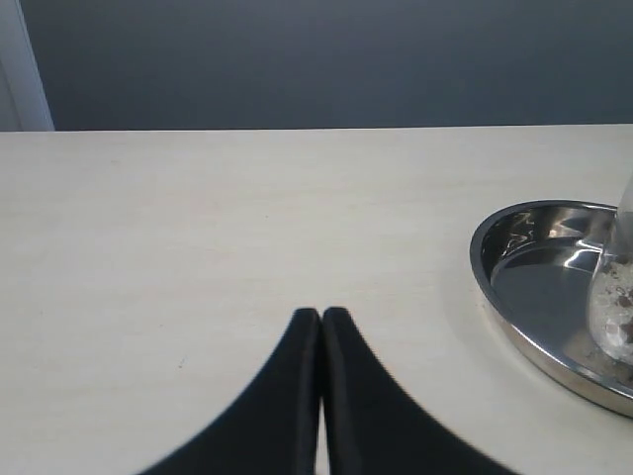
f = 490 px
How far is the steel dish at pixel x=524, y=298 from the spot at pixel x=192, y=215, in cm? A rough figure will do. That's roughly 32 centimetres.
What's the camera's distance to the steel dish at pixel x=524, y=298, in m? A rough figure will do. 0.40 metres from the camera.
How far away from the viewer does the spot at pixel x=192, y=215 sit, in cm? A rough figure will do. It's about 49 centimetres away.
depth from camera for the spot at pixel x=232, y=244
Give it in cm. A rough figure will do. It's roughly 45 centimetres from the lens.
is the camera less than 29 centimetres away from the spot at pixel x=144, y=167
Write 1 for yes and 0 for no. 0
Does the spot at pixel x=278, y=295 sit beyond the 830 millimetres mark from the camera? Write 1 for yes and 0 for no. 0
